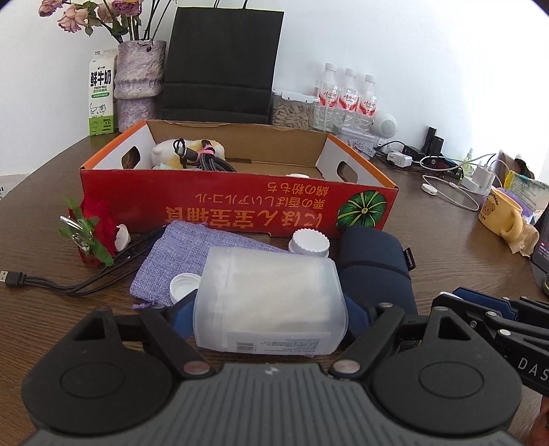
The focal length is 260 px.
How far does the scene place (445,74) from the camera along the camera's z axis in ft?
2.009

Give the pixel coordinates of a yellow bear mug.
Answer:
(498, 213)

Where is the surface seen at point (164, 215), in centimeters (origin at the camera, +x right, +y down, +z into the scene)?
(-10.3, -1.3, 22.9)

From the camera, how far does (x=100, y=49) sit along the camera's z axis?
1.555 ft

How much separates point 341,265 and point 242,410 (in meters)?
0.186

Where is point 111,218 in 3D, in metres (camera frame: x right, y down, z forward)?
(-0.136, -0.009, 0.185)

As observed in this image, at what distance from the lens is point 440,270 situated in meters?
0.267

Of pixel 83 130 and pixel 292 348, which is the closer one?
pixel 292 348

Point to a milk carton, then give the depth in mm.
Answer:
[101, 100], 489 mm

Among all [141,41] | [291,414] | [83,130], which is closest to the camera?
[291,414]

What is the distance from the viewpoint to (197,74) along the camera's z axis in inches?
19.41

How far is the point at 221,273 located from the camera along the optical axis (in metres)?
0.135

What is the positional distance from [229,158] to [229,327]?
1.206 ft

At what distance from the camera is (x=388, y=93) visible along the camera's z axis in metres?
0.656

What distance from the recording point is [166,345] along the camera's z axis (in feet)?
0.222

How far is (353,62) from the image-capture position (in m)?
0.598

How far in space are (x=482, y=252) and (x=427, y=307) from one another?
0.229 m

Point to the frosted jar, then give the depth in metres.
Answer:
[269, 302], 0.127 metres

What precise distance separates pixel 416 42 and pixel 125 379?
3.100 ft

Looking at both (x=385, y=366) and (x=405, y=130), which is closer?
(x=385, y=366)
